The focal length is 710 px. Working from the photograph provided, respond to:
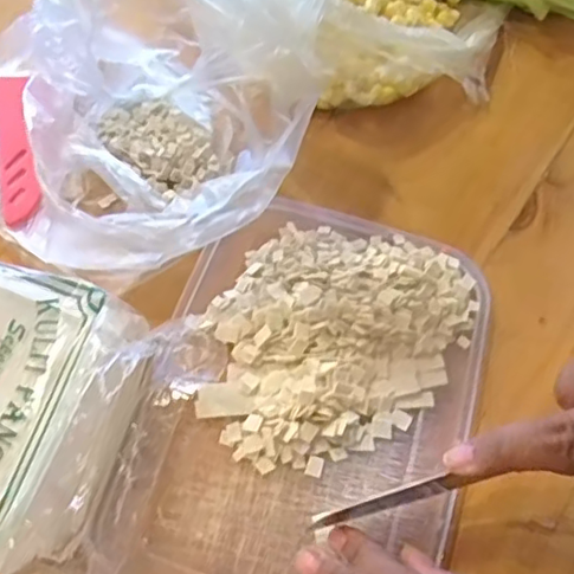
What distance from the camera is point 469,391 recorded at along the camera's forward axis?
0.320m

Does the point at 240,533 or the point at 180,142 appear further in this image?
the point at 180,142

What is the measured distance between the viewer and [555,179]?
37.7 cm

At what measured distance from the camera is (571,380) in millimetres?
279

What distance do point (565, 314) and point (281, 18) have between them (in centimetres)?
19.4

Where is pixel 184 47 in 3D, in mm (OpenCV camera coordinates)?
(-51, -118, 346)

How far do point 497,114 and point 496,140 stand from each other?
0.019 metres

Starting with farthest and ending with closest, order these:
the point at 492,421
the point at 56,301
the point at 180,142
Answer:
the point at 180,142 → the point at 492,421 → the point at 56,301

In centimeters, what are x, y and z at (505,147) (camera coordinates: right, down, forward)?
(11.7, -7.5, 38.3)

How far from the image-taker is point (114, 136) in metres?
0.364

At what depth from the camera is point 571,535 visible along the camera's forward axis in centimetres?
29.8

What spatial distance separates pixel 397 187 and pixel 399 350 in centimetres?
9.4

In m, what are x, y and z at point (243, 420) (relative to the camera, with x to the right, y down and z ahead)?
(-0.019, 0.057, 0.305)

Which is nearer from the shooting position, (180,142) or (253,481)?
(253,481)

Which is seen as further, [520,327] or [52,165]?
[520,327]

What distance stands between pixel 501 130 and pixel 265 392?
0.199 metres

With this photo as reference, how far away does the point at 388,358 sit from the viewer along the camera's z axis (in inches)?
12.53

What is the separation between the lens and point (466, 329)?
12.91 inches

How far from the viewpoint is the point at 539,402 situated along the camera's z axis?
0.325m

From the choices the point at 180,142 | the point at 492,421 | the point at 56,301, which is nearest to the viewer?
the point at 56,301

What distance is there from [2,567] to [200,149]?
0.208 metres

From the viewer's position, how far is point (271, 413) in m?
0.302

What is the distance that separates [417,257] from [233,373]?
10.3cm
